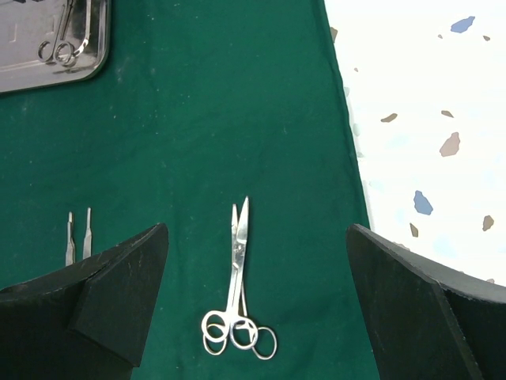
### Determine how far the end effector tips are from the scissor-like instrument near (231,317). In millimetres, please.
Distance is 168 millimeters.

### How far off is the cloth near (213,106) from the hand's fingertips? In millimetres, please.
My estimate: 198 millimeters.

